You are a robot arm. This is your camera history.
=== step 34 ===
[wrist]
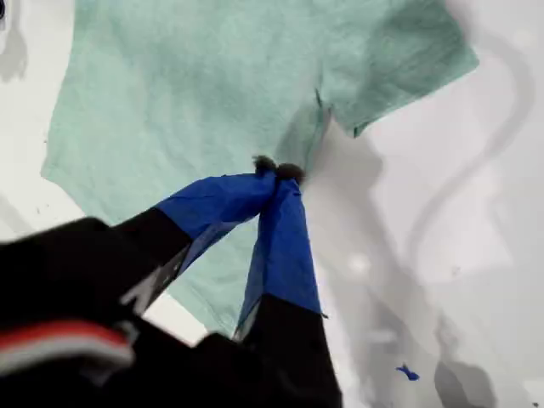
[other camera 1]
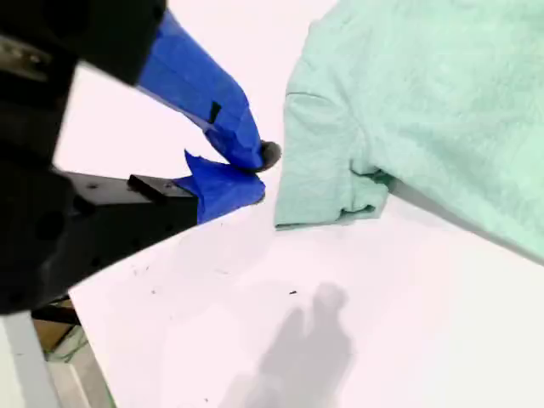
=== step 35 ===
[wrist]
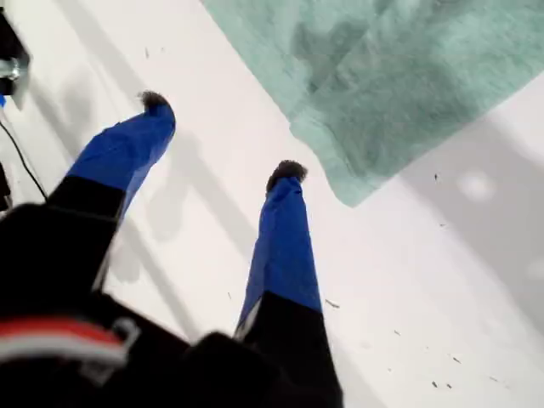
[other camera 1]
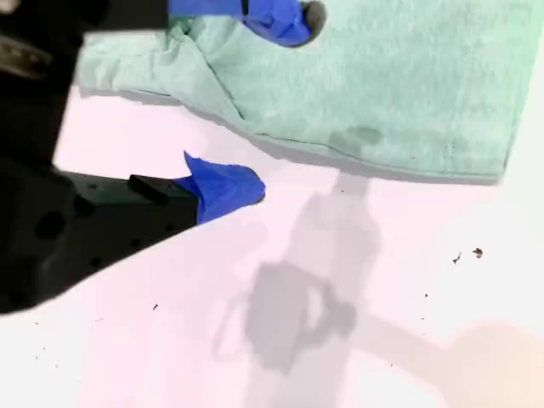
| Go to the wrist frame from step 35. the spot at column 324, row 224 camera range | 9.7 inches. |
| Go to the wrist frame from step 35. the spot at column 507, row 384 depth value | 8.7 inches. |
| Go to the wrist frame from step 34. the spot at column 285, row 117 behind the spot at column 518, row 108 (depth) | 1.5 inches. |
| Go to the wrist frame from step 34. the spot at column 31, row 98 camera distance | 15.0 inches. |
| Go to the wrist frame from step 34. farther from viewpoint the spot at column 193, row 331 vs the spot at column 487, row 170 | The spot at column 193, row 331. |
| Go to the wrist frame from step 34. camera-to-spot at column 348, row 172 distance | 10.5 inches. |
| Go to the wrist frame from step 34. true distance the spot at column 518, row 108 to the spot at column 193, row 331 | 11.4 inches. |
